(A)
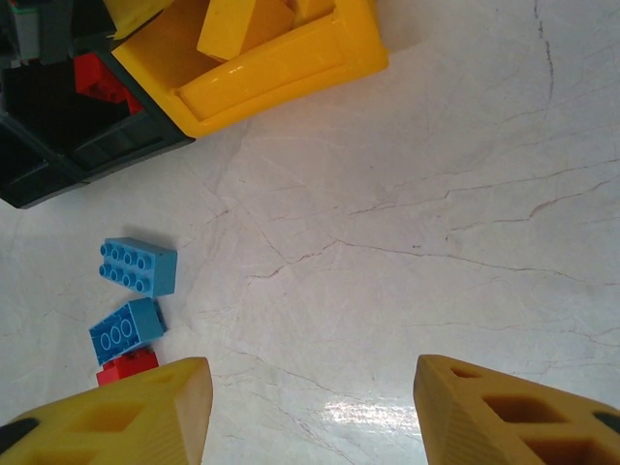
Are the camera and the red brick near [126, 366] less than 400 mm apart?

Yep.

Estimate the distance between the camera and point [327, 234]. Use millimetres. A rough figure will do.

207 mm.

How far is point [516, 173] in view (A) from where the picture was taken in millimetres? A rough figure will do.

157 mm.

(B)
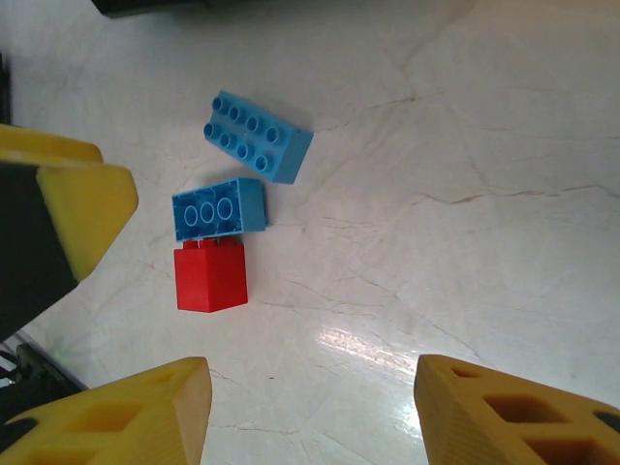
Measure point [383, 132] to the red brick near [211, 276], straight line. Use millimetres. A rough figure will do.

126 mm.

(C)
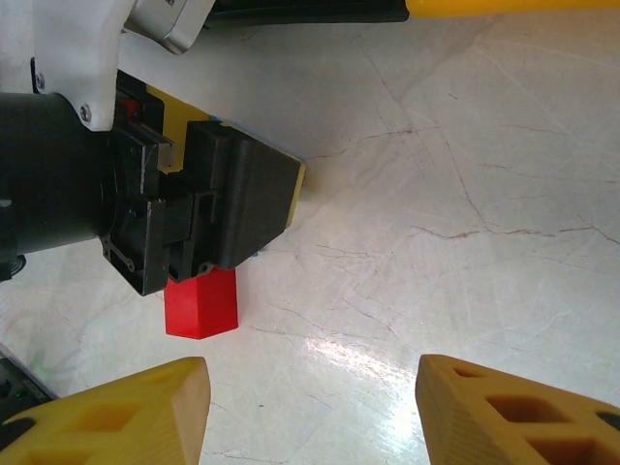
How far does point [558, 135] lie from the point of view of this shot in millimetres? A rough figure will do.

145 mm.

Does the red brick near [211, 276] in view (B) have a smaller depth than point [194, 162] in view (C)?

Nope.

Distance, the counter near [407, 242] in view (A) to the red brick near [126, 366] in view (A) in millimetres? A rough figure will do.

221 mm.

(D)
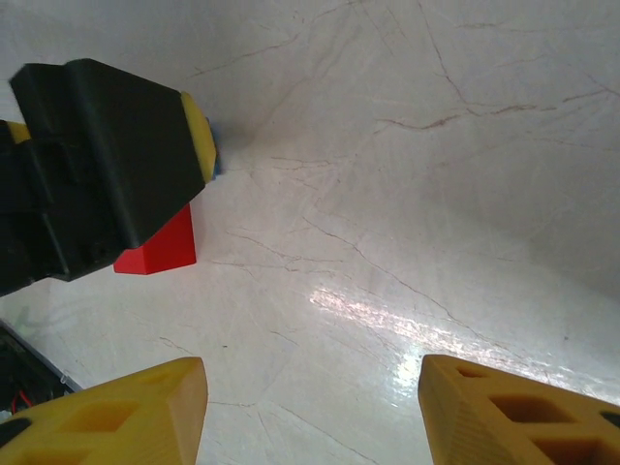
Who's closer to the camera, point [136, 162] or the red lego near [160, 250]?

Point [136, 162].

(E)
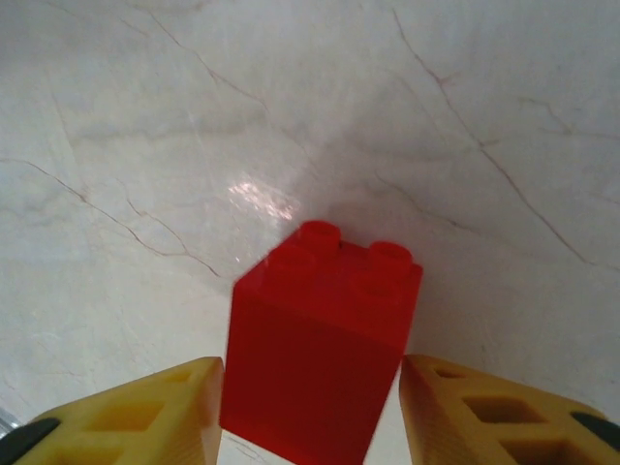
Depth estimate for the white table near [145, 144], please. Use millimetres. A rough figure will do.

104 mm.

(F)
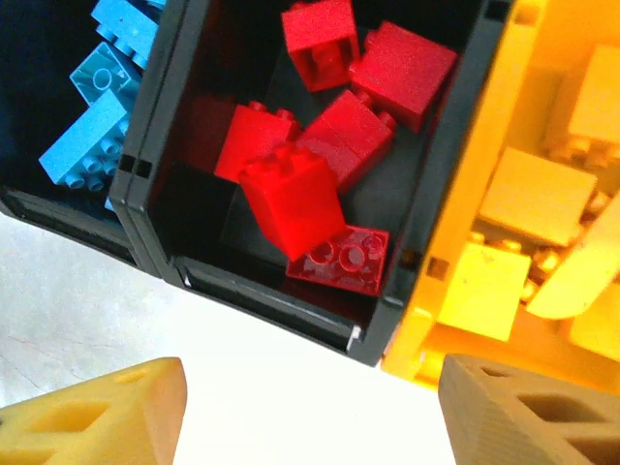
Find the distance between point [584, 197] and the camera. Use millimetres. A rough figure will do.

158 mm.

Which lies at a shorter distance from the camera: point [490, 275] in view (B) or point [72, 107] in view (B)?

Point [490, 275] in view (B).

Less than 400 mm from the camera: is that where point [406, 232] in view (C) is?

Yep.

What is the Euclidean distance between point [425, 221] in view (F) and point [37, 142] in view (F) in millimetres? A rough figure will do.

232 mm.

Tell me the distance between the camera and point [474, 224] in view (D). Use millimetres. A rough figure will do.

129 mm.

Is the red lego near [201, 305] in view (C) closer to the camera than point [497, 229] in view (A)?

Nope.

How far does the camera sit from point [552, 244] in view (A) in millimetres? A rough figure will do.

151 mm.

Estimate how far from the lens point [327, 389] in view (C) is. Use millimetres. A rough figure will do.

206 mm.

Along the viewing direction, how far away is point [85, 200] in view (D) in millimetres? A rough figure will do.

120 mm.

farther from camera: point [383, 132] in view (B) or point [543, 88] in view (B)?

Point [383, 132] in view (B).

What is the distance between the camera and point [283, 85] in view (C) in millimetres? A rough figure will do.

220 mm.

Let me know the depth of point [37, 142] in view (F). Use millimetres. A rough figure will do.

229 mm.

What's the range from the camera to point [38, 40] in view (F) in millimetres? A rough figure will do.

216 mm.

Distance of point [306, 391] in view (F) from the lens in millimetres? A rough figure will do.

222 mm.

